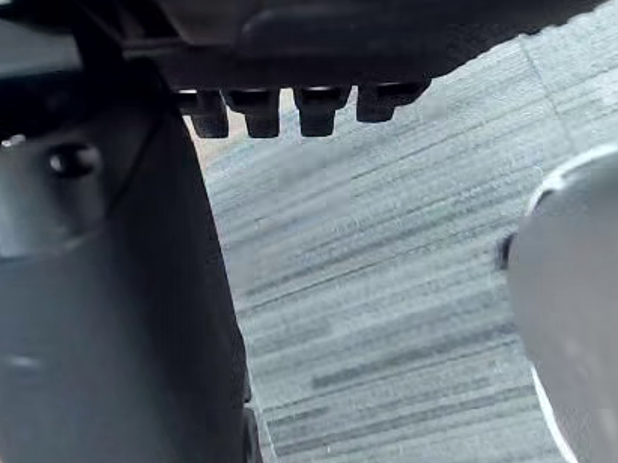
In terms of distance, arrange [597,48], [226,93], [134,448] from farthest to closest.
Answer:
[597,48]
[226,93]
[134,448]

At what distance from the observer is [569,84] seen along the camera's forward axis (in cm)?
54.4

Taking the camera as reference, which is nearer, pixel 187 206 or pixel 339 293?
pixel 187 206

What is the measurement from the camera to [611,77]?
0.535m

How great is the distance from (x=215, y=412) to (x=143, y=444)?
1.4 centimetres

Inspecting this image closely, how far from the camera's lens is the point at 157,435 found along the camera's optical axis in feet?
0.206

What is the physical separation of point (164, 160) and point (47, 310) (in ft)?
0.078

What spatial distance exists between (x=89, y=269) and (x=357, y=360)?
57.8 centimetres

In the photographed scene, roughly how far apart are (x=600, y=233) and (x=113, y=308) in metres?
0.179

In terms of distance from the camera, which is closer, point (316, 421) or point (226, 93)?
point (226, 93)

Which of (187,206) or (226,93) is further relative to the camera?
(226,93)

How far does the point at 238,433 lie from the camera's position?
8.4 centimetres

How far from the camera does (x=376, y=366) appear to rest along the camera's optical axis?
1.944 feet

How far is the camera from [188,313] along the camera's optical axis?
64mm

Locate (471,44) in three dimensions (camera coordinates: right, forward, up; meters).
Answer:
(0.022, 0.062, 0.026)

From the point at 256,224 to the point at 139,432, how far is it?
573 millimetres

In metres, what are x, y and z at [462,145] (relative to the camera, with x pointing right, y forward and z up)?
(0.186, 0.569, 0.107)

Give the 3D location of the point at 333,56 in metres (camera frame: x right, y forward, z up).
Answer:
(0.003, 0.062, 0.024)

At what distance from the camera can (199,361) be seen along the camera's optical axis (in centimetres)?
6.8

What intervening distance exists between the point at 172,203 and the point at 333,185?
1.807 feet

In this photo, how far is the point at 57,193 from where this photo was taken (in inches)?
1.75

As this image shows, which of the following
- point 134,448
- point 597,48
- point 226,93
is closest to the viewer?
point 134,448

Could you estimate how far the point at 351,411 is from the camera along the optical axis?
23.58 inches
